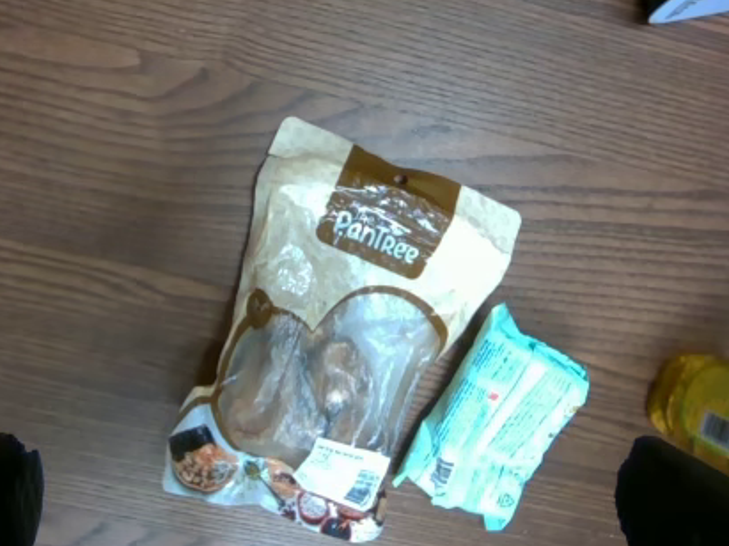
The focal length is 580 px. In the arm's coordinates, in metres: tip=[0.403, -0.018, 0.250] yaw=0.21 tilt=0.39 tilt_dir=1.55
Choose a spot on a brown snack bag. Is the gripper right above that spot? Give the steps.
Brown snack bag: pixel (380, 243)
Where the gripper would land: (272, 294)
Offset right in the image ≈ 0.063 m
Offset up in the image ≈ 0.028 m
Image right, in the arm's axes = (cos(yaw), sin(yaw)) = (cos(0.21), sin(0.21)) = (0.978, 0.208)
Image up, in the arm's axes = (-sin(yaw), cos(yaw)) = (-0.208, 0.978)
Move = offset right · image right + offset up · image up = 0.063 · (0.978, 0.208) + 0.028 · (-0.208, 0.978) = (0.056, 0.040) m
New position = tip + move = (0.403, -0.018) + (0.056, 0.040) = (0.459, 0.022) m
Length of the move = √(0.056² + 0.040²) = 0.069 m
Lined up (within 0.02 m)? 0.069 ≥ 0.02, so no
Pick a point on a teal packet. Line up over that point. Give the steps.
Teal packet: pixel (513, 397)
Where the gripper would land: (272, 294)
Offset right in the image ≈ 0.141 m
Offset up in the image ≈ -0.062 m
Image right, in the arm's axes = (cos(yaw), sin(yaw)) = (cos(0.21), sin(0.21)) = (0.978, 0.208)
Image up, in the arm's axes = (-sin(yaw), cos(yaw)) = (-0.208, 0.978)
Move = offset right · image right + offset up · image up = 0.141 · (0.978, 0.208) + (-0.062) · (-0.208, 0.978) = (0.151, -0.031) m
New position = tip + move = (0.403, -0.018) + (0.151, -0.031) = (0.554, -0.049) m
Length of the move = √(0.151² + (-0.031)²) = 0.154 m
Lined up before moving (within 0.02 m)? 0.154 ≥ 0.02, so no
